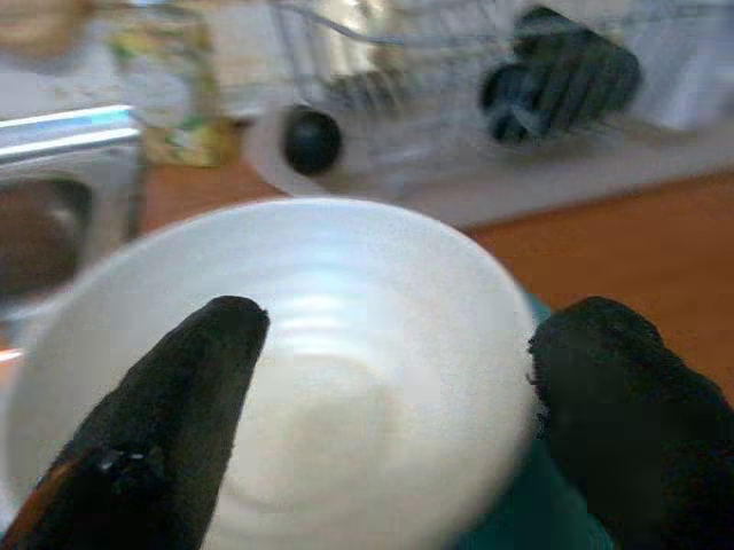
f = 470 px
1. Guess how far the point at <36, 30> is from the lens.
43.1 centimeters
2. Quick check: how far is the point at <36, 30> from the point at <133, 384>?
51.7 centimeters
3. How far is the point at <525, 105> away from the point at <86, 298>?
32.3 centimeters
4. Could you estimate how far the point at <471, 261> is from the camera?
15.9 centimeters
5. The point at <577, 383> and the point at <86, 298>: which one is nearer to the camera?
the point at <577, 383>
